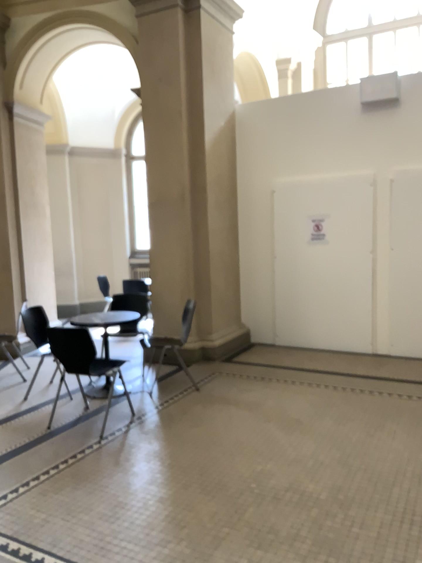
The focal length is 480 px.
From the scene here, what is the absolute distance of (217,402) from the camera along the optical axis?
4148 mm

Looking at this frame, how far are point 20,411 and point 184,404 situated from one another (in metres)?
1.43

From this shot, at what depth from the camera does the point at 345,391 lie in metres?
4.32

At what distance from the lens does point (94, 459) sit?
3.16 meters

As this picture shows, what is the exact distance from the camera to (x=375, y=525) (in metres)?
2.35

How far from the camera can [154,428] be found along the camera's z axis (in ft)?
11.9

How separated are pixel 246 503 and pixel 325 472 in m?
0.59

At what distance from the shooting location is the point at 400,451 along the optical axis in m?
3.15

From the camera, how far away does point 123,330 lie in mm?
4453

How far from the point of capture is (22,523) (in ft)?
8.02

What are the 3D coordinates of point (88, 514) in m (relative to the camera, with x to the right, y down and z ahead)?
(-0.66, 1.24, 2.52)

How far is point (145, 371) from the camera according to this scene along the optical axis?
4520mm

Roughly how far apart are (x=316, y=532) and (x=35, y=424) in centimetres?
244

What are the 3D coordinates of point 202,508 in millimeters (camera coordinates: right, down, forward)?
(-52, 1225, 2553)

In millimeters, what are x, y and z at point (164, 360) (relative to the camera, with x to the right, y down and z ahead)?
(-493, 847, 4984)
